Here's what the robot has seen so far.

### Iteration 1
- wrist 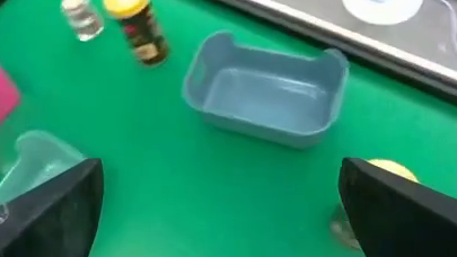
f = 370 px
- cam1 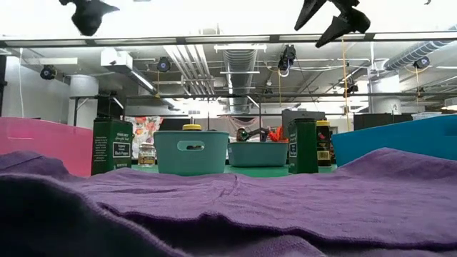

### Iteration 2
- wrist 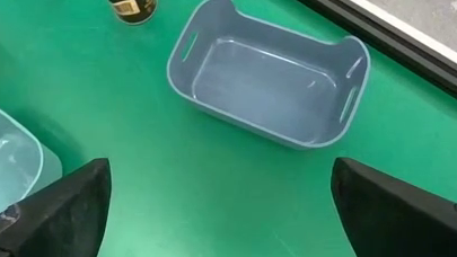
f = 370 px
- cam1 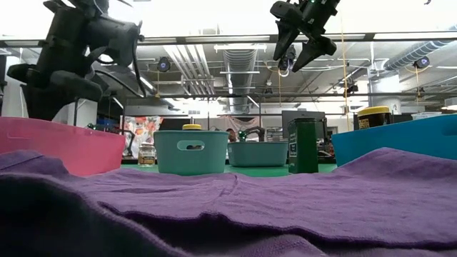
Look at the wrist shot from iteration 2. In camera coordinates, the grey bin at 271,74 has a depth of 36 centimetres.
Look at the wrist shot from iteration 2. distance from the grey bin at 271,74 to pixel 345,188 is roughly 27 centimetres
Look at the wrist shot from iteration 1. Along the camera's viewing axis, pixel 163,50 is 47 centimetres out.
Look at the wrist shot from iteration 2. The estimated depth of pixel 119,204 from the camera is 34 centimetres.
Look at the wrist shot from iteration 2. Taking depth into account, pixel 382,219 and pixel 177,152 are 28 centimetres apart.
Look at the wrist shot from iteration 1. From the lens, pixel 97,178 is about 9 centimetres away.
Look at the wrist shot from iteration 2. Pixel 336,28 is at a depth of 38 centimetres.
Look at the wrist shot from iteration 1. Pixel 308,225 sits 37 centimetres from the camera.
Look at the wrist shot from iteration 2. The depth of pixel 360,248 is 10 centimetres.
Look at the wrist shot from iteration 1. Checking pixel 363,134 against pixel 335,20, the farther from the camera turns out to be pixel 335,20.
